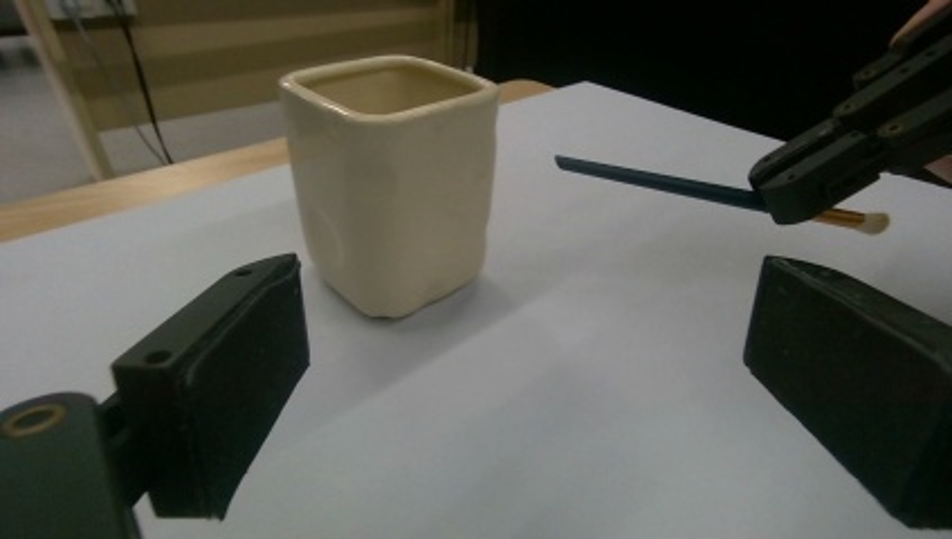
If you tore the picture into two strips with a vertical tear separating the cup from the paintbrush, which strip would the cup be on, the left or right strip?
left

Filling the blank in 'the paintbrush is to the ___ of the cup', which word makes it false, left or right?
left

